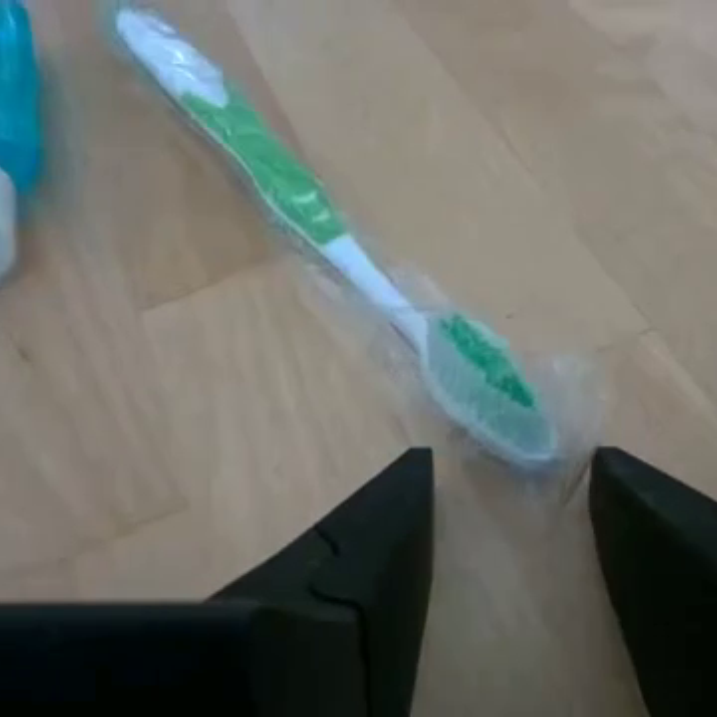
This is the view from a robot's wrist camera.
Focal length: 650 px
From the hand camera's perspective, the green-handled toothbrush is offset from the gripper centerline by 8 millimetres up.
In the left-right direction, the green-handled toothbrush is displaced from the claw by 5 millimetres to the left.
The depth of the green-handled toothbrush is 123 millimetres.
